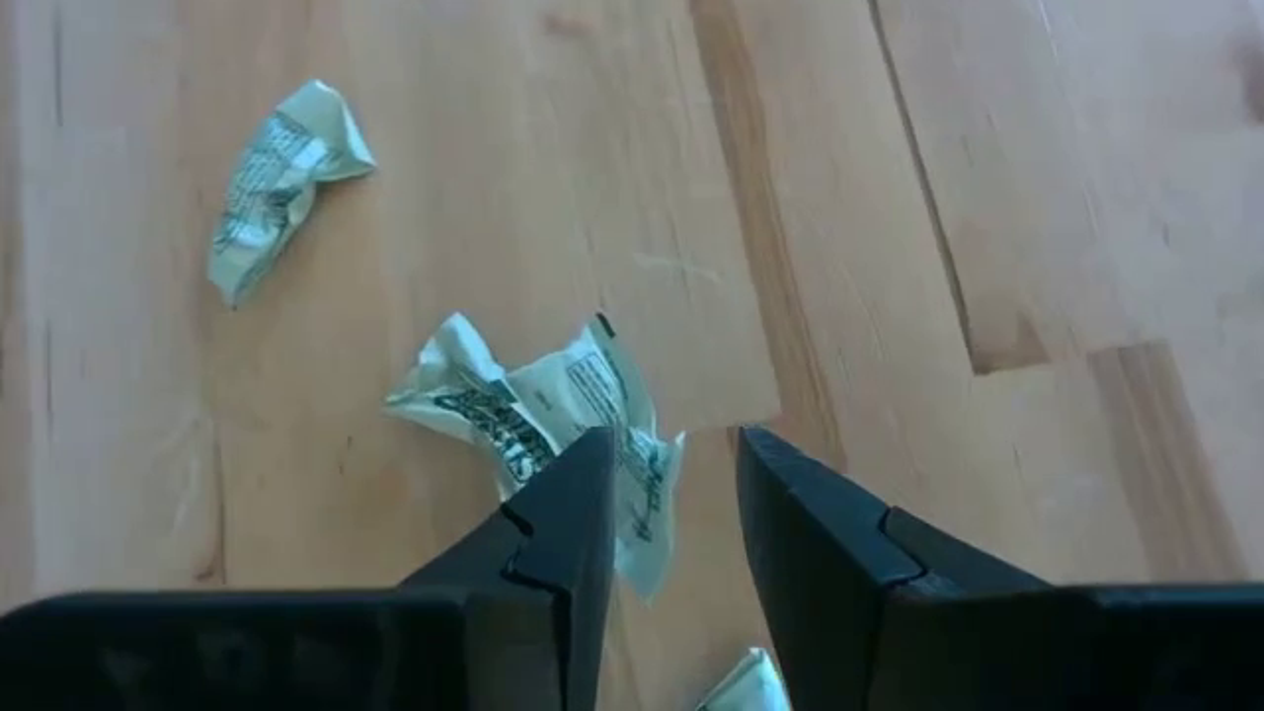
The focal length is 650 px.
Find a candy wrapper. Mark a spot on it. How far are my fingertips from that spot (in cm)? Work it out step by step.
Where the fingertips would meet: at (690, 460), depth ≈ 10.9 cm
Candy wrapper: at (305, 151), depth ≈ 15.2 cm
Ahead = object depth - fingertip depth = 15.2 - 10.9 = 4.3 cm
Right of the fingertips ≈ -8.7 cm
Down from the fingertips ≈ -6.6 cm
Straight-line distance = sqrt(ahead^2 + right^2 + down^2) = sqrt(4.3^2 + (-8.7)^2 + (-6.6)^2) = 11.7 cm
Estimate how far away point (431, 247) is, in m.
0.155
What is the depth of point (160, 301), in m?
0.157
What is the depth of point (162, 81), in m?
0.167
